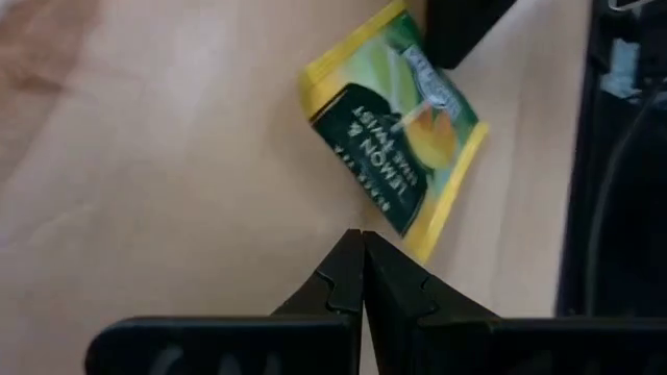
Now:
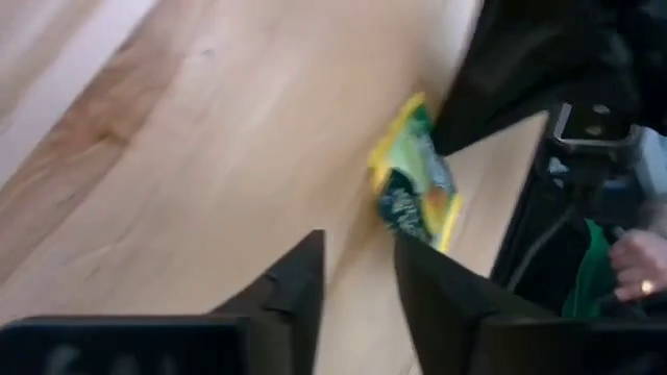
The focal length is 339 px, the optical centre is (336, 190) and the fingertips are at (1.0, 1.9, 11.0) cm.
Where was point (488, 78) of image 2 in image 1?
out of view
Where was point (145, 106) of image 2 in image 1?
[70, 43]
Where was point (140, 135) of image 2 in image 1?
[72, 77]
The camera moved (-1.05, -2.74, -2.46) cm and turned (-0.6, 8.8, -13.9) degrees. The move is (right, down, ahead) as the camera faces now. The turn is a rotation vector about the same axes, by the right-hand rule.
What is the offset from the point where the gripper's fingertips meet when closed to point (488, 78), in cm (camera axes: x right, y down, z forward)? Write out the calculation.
In image 1: out of view, so can't triangulate
Depth by eye: about 15.0 cm
Right of the camera = (x - centre x) * depth / focal length = (488 - 336) * 15.0 / 339 = 6.7 cm
Down from the camera = (y - centre y) * depth / focal length = (78 - 190) * 15.0 / 339 = -5.0 cm
From the fingertips = (right, down, depth) - fingertips = (6.7, -5.0, 15.0) - (1.0, 1.9, 11.0) = (5.7, -6.9, 4.0) cm
Between the fingers? no
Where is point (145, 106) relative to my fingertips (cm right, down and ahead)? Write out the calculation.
In image 1: (70, 43)
Lens distortion: small
Corrected for the turn = (70, 43) rotated by (0.6, -8.8, 13.9) degrees = (25, -58)
Disparity in y = -58 - 106 = -164 px
Pixels from centre = -58 - 190 = -248 px
Depth = (focal length * move down - pixels from centre * move ahead) / disparity = (339 * (-2.74) - (-248) * (-2.46)) / (-164) = (-928.86 - 610.08) / (-164) = -1538.94 / (-164) = 9.4 cm
Right of the camera = (x - centre x) * depth / focal length = (145 - 336) * 9.4 / 339 = -5.3 cm
Down from the camera = (y - centre y) * depth / focal length = (106 - 190) * 9.4 / 339 = -2.3 cm
From the fingertips = (right, down, depth) - fingertips = (-5.3, -2.3, 9.4) - (1.0, 1.9, 11.0) = (-6.3, -4.2, -1.6) cm
Between the fingers? no
